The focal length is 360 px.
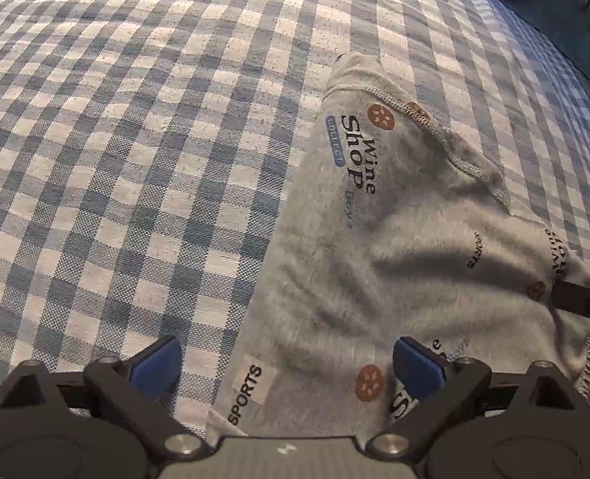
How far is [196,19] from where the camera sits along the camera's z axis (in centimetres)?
23.8

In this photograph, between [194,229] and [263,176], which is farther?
[263,176]

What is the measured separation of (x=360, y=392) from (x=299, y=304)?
4.8 cm

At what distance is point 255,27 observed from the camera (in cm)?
24.8

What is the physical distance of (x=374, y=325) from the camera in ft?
0.502

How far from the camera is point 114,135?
0.603ft

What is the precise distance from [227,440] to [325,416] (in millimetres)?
87

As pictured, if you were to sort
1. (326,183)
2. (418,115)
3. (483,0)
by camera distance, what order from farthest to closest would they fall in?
(483,0) > (418,115) > (326,183)

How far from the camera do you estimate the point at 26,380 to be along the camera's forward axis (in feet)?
0.234

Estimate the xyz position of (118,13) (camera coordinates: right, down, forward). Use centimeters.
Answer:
(-14.5, -19.1, 22.4)

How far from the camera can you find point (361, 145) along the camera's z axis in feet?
0.583

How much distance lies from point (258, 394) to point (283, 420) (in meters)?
0.015

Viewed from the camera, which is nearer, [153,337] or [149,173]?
[153,337]

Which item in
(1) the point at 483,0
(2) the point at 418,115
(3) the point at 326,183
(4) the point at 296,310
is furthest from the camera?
(1) the point at 483,0

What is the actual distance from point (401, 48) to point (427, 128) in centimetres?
15.9

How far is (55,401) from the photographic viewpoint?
2.45 inches

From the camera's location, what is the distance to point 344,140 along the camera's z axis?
177 millimetres

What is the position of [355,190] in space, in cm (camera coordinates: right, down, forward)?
(2.9, -2.4, 16.8)

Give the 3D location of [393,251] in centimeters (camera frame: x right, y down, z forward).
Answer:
(4.9, 0.6, 17.2)

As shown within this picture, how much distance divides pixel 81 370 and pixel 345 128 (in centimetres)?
18.0

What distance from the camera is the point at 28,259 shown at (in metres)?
0.144

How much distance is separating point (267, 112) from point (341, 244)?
10.7 cm
